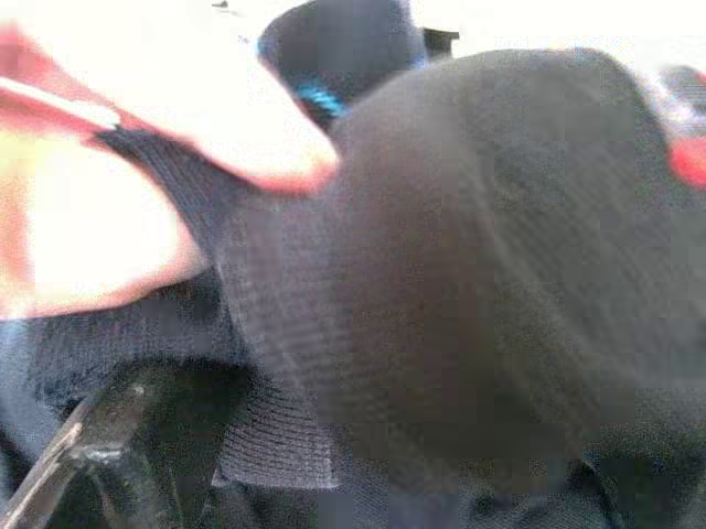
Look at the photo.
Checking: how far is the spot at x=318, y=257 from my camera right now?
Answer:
5.3 cm.
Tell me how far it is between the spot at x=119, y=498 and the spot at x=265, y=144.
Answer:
4.6 cm.
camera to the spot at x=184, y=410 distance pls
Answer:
6.3 cm.
